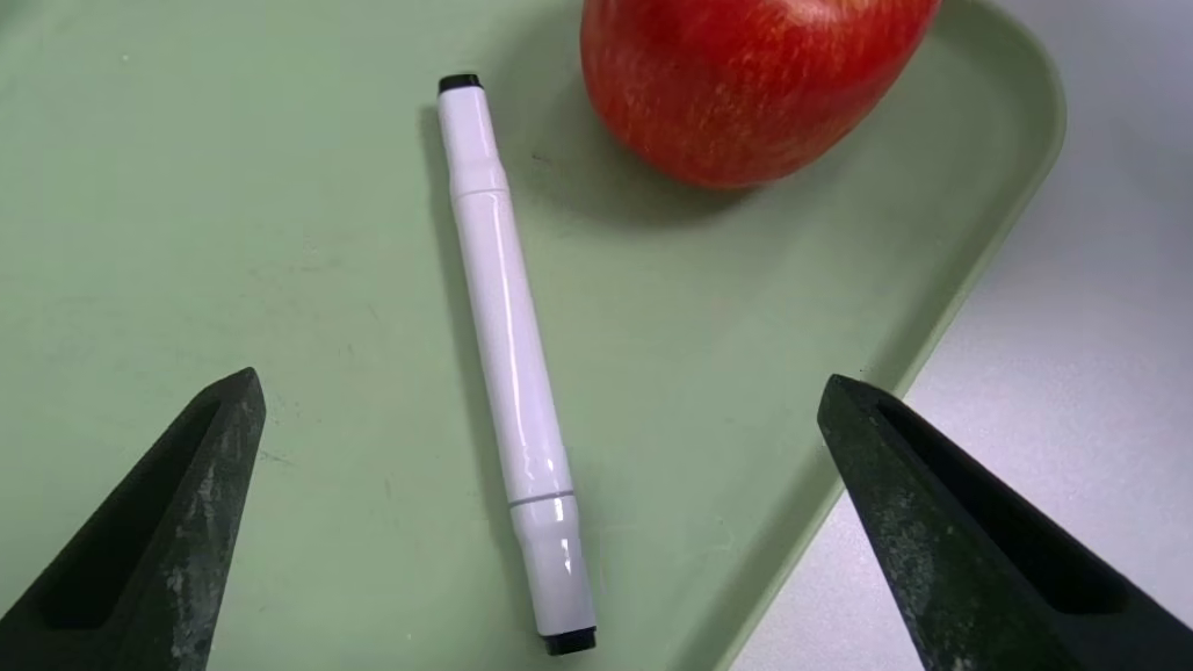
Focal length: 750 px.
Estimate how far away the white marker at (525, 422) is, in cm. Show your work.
True size ≈ 15.0 cm
Edge pixels: (451, 77), (574, 650)
Apparent size = √((574 - 451)² + (650 - 77)²) = 586 px
Distance from the camera = focal length · true size / apparent size = 750 · 15.0 / 586 = 19.2 cm
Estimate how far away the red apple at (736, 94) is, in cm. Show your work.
True size ≈ 6.4 cm
Edge pixels: (588, 94), (883, 94)
Apparent size = 883 - 588 = 295 px
Distance from the camera = focal length · true size / apparent size = 750 · 6.4 / 295 = 16.3 cm
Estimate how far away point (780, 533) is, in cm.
19.1
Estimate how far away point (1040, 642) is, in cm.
7.3
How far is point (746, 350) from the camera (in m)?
0.200
